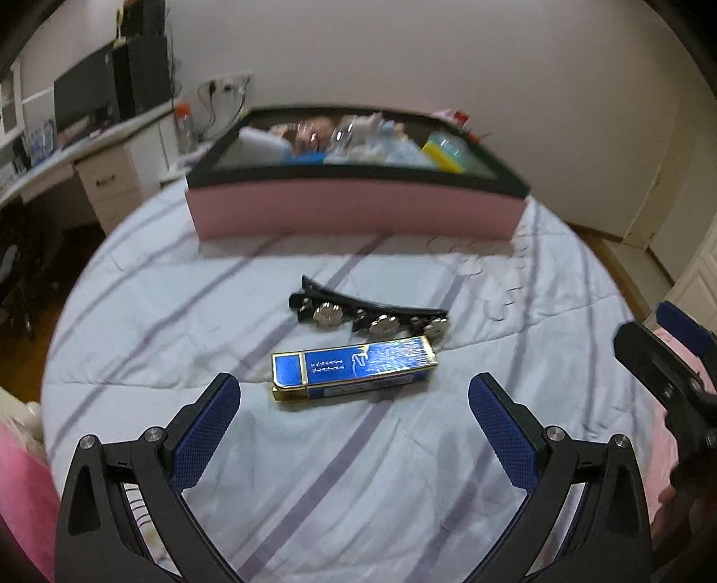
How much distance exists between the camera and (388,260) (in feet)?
0.626

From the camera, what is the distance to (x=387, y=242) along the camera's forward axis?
0.672ft

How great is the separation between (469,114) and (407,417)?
5.054 feet

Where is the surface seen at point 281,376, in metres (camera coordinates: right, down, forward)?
(-0.031, 0.036, 0.116)

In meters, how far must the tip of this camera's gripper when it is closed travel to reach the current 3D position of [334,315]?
0.031

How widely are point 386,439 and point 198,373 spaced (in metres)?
0.099

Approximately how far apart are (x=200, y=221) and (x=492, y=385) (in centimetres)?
21.2

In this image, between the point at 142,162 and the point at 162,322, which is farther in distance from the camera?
the point at 142,162

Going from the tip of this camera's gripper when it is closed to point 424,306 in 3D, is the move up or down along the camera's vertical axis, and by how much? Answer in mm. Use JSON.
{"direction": "up", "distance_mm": 28}

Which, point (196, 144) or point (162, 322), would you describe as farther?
point (196, 144)

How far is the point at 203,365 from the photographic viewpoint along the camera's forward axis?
12.7cm

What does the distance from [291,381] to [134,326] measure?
4.46 inches

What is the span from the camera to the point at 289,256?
0.610 feet

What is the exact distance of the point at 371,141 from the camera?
27.2cm

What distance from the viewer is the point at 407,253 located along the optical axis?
0.650 ft

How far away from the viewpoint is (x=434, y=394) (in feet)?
0.422

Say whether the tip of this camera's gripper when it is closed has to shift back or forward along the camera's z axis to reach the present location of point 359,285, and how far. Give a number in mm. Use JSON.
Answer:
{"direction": "forward", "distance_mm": 43}

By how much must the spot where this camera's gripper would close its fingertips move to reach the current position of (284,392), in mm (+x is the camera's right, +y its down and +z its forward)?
(-29, 8, -16)

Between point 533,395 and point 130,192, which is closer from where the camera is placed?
point 533,395

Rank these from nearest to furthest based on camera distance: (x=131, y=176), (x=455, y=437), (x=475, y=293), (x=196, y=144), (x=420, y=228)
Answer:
(x=455, y=437)
(x=475, y=293)
(x=420, y=228)
(x=131, y=176)
(x=196, y=144)

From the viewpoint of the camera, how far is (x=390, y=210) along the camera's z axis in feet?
0.646

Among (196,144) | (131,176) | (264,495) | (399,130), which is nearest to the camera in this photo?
(264,495)

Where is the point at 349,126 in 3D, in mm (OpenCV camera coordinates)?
(-2, -202, 286)

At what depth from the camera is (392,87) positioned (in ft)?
3.342

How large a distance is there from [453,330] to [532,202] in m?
0.262

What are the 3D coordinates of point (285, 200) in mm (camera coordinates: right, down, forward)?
(-46, -67, 183)

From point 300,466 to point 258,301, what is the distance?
9.6 cm
